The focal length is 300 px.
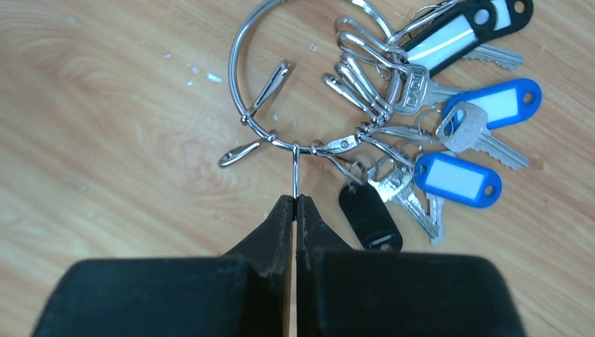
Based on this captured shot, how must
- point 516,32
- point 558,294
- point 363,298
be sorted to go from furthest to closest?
point 558,294 → point 516,32 → point 363,298

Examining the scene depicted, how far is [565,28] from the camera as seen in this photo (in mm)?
148

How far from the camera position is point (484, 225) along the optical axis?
16.6 cm

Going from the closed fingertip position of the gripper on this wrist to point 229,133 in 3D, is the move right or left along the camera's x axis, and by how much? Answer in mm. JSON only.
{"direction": "left", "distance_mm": 29}

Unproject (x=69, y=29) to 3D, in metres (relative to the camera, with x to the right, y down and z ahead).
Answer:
(-0.119, -0.072, 0.157)

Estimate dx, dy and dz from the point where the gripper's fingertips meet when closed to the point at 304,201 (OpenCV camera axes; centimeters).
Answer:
(1.0, -0.3, -1.8)

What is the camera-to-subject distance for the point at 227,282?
0.033 m

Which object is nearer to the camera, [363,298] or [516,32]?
[363,298]

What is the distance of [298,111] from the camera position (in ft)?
0.524

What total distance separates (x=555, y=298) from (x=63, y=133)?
294 millimetres

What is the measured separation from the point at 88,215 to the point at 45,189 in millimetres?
28

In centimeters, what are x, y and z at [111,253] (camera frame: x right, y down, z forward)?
(-10.8, 5.2, 17.7)

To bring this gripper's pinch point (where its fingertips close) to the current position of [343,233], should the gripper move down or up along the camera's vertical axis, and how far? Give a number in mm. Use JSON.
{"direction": "down", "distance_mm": 20}

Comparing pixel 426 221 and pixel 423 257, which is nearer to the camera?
pixel 423 257

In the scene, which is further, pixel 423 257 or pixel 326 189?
pixel 326 189

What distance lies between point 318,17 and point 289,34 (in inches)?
0.65

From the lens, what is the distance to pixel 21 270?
18.1cm

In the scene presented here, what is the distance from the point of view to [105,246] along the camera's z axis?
0.578 ft

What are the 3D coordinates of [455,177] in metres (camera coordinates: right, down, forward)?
(0.084, 0.006, 0.157)

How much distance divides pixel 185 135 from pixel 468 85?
15.2 centimetres

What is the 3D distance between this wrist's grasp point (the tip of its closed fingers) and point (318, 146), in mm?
36

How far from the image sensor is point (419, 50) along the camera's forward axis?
145 millimetres

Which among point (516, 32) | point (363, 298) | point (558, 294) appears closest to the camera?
point (363, 298)

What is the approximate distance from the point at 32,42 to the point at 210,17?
97 millimetres

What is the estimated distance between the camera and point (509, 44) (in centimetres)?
15.1

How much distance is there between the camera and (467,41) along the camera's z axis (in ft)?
0.470

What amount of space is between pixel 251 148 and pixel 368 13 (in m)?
0.091
